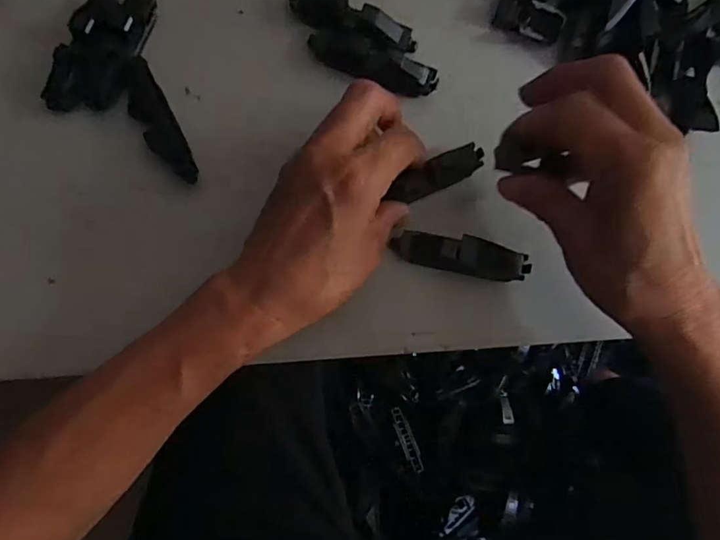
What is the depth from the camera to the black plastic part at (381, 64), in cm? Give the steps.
Opposite edges: (308, 37), (436, 87)
Physical size parallel to the image plane ~ 8.4 cm
Apparent size = sqrt((436 - 308)**2 + (87 - 37)**2) = 137 px
Focal length ~ 520 px
Depth = focal length * physical size / apparent size = 520 * 8.4 / 137 = 31.9 cm
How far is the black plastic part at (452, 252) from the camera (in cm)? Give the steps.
Opposite edges: (390, 240), (531, 270)
Physical size parallel to the image plane ~ 8.6 cm
Apparent size = sqrt((531 - 390)**2 + (270 - 240)**2) = 144 px
Depth = focal length * physical size / apparent size = 520 * 8.6 / 144 = 31.1 cm
